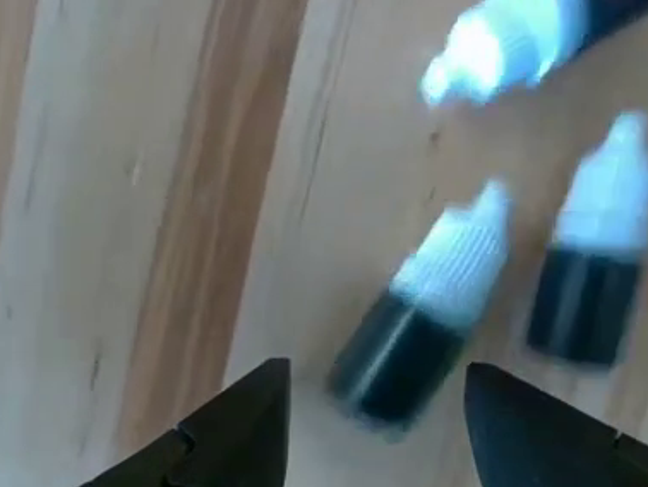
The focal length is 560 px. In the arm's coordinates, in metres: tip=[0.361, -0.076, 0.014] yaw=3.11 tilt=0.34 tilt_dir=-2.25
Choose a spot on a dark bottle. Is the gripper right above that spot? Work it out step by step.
Dark bottle: pixel (592, 273)
Spot straight below the gripper: (389, 390)
Error right in the picture ~ 0.033 m
Error up in the picture ~ 0.023 m
Picture right, in the arm's axes = (cos(yaw), sin(yaw)) = (cos(3.11), sin(3.11)) = (-1.000, 0.032)
Picture up, in the arm's axes = (-sin(yaw), cos(yaw)) = (-0.032, -1.000)
Move = error right * picture right + error up * picture up = 0.033 * (-1.000, 0.032) + 0.023 * (-0.032, -1.000) = (-0.034, -0.022) m
Goal = tip + move = (0.361, -0.076) + (-0.034, -0.022) = (0.327, -0.098) m
Length of the move = sqrt((-0.034)**2 + (-0.022)**2) = 0.040 m
Lined up (within 0.02 m)? 0.040 >= 0.02, so no
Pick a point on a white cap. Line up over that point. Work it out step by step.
White cap: pixel (606, 216)
Spot straight below the gripper: (389, 390)
Error right in the picture ~ 0.037 m
Error up in the picture ~ 0.033 m
Picture right, in the arm's axes = (cos(yaw), sin(yaw)) = (cos(3.11), sin(3.11)) = (-1.000, 0.032)
Picture up, in the arm's axes = (-sin(yaw), cos(yaw)) = (-0.032, -1.000)
Move = error right * picture right + error up * picture up = 0.037 * (-1.000, 0.032) + 0.033 * (-0.032, -1.000) = (-0.038, -0.032) m
Goal = tip + move = (0.361, -0.076) + (-0.038, -0.032) = (0.323, -0.108) m
Length of the move = sqrt((-0.038)**2 + (-0.032)**2) = 0.050 m
Lined up before moving (within 0.02 m)? 0.050 >= 0.02, so no
